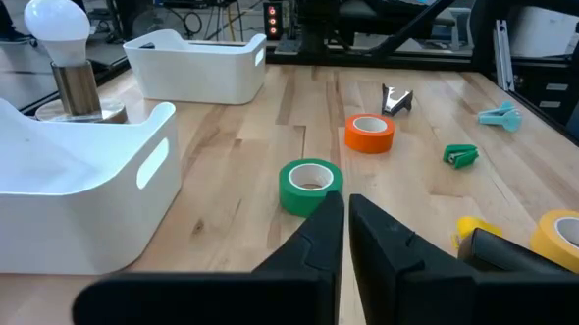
**Scanning this image right to left, as in Arabic, would you reach the white bin seen at 90,174 after or before the centre?**
After.

**If the white bin seen at 90,174 were slid sideways to the farther side edge of the photo, which edge would it reach, left or right?**
Right.

